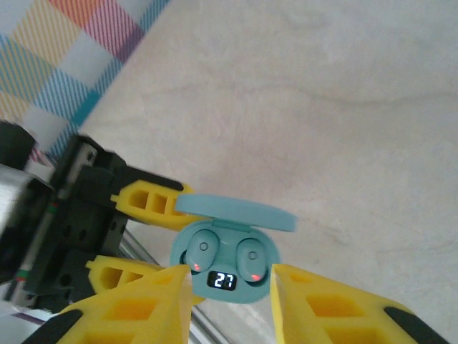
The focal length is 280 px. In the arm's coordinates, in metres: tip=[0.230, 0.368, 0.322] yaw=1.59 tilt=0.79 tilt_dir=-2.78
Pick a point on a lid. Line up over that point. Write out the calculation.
Lid: at (237, 211)
Where the gripper would land: (264, 269)
Offset right in the picture ≈ -0.003 m
Offset up in the picture ≈ 0.026 m
Picture right, in the arm's axes = (cos(yaw), sin(yaw)) = (cos(1.59), sin(1.59)) = (-0.019, 1.000)
Picture up, in the arm's axes = (-sin(yaw), cos(yaw)) = (-1.000, -0.019)
Move = offset right * picture right + offset up * picture up = -0.003 * (-0.019, 1.000) + 0.026 * (-1.000, -0.019) = (-0.026, -0.003) m
New position = tip + move = (0.230, 0.368) + (-0.026, -0.003) = (0.204, 0.365) m
Distance to move = sqrt((-0.026)^2 + (-0.003)^2) = 0.026 m
Lined up before the move (within 0.02 m)? 0.026 >= 0.02, so no
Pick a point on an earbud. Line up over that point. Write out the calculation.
Earbud: at (204, 243)
Where the gripper would land: (264, 269)
Offset right in the picture ≈ -0.030 m
Offset up in the picture ≈ 0.014 m
Picture right, in the arm's axes = (cos(yaw), sin(yaw)) = (cos(1.59), sin(1.59)) = (-0.019, 1.000)
Picture up, in the arm's axes = (-sin(yaw), cos(yaw)) = (-1.000, -0.019)
Move = offset right * picture right + offset up * picture up = -0.030 * (-0.019, 1.000) + 0.014 * (-1.000, -0.019) = (-0.013, -0.030) m
New position = tip + move = (0.230, 0.368) + (-0.013, -0.030) = (0.217, 0.338) m
Distance to move = sqrt((-0.013)^2 + (-0.030)^2) = 0.033 m
Lined up before the move (within 0.02 m)? 0.033 >= 0.02, so no
